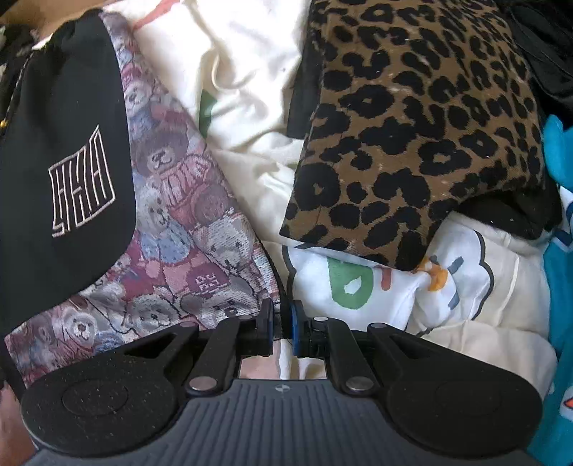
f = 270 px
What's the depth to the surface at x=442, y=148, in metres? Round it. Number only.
0.14

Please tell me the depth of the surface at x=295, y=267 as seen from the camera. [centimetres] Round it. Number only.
17

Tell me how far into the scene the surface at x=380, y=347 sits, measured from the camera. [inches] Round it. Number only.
3

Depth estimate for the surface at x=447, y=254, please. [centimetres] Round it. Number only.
17

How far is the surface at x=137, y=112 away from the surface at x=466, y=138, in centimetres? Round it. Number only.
22

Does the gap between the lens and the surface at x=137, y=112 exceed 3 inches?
Yes

